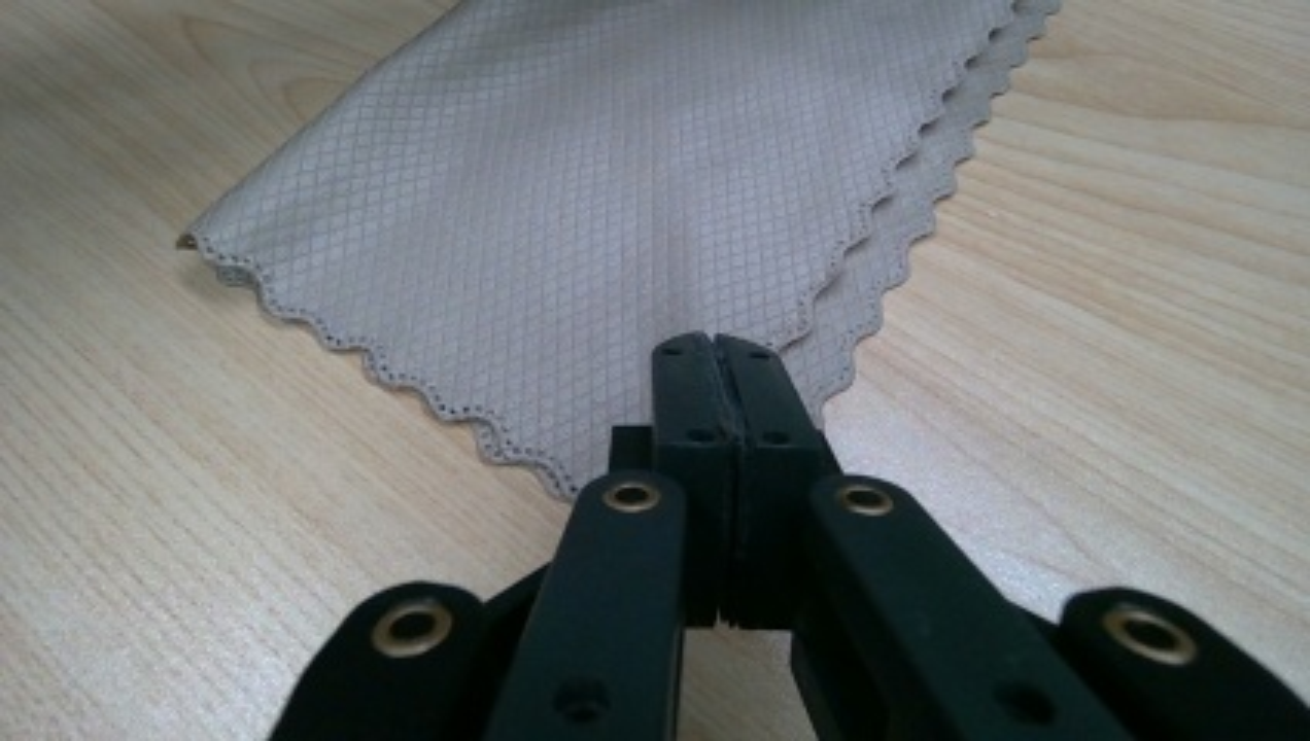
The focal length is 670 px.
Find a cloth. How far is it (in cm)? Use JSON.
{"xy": [607, 177], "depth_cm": 14.2}
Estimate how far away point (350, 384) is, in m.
0.122
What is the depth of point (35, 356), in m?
0.126
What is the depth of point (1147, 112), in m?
0.158
